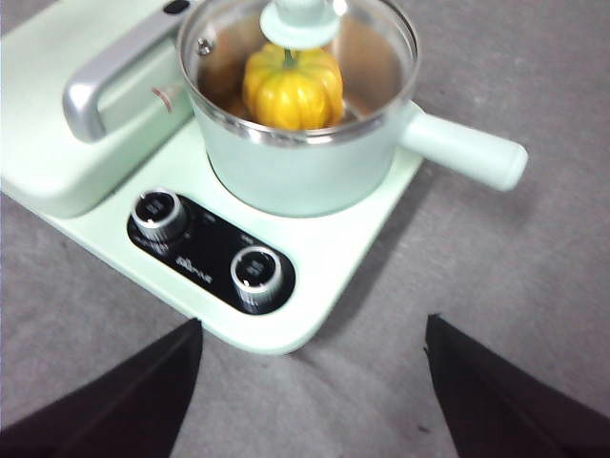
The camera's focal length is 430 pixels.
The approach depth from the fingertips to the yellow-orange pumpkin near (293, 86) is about 9.1 in.
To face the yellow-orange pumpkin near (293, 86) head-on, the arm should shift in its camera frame up.
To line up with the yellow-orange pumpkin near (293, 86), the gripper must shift left.
